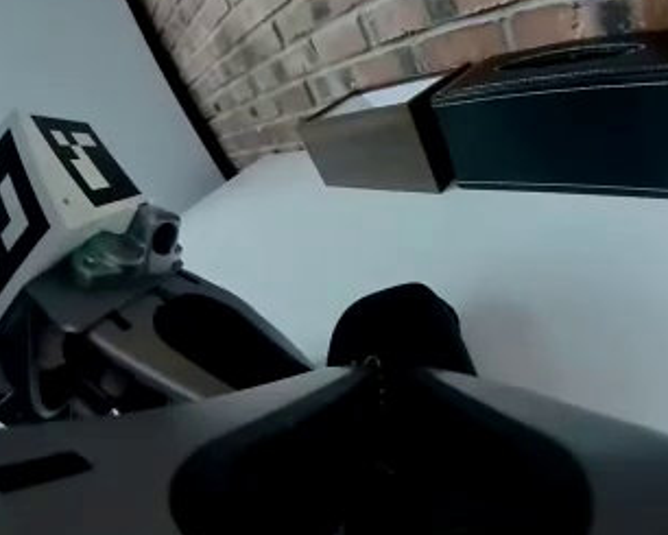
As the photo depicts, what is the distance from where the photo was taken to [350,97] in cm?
44.9

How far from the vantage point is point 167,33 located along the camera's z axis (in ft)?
2.579

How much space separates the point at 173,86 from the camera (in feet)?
3.073

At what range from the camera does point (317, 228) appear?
386mm

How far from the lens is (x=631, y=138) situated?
15.0 centimetres

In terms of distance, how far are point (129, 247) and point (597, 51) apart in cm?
34.9

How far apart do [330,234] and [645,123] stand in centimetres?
30.2

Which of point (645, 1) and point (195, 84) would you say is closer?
point (645, 1)

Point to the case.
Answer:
(402, 319)

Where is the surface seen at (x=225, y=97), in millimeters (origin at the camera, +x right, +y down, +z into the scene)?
(-297, -432, 790)

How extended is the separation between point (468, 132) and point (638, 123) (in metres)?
0.133

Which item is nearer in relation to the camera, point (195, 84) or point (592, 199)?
point (592, 199)

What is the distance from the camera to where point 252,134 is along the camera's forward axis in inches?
32.72

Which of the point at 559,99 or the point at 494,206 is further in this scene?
the point at 494,206

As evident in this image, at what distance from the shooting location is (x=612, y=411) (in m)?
0.115

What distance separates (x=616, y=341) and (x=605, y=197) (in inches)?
4.98

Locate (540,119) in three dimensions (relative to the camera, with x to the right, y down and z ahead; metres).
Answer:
(0.146, -0.104, 0.190)

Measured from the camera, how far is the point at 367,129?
317mm
